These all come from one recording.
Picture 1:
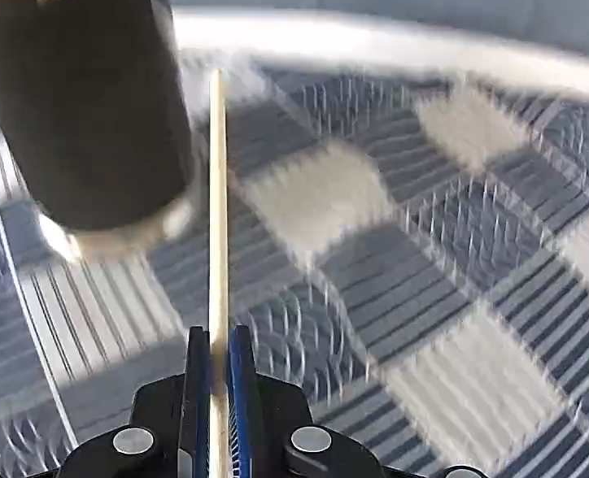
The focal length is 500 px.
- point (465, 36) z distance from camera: 431 millimeters.
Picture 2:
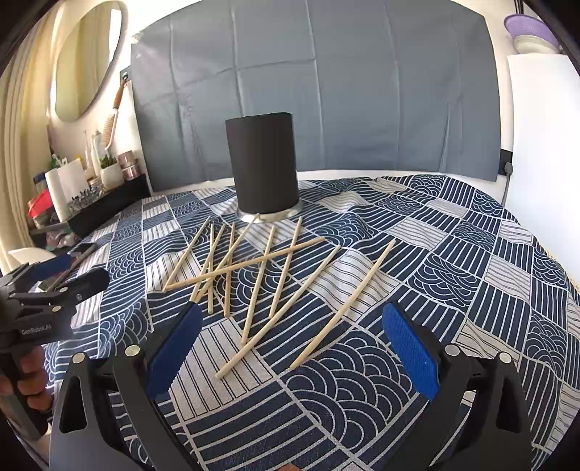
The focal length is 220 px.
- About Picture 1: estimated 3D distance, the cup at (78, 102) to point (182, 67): 217 millimeters.
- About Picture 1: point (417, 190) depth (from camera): 319 millimeters.
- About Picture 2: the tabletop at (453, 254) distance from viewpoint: 225 millimeters.
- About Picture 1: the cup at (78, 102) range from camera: 203 millimeters.
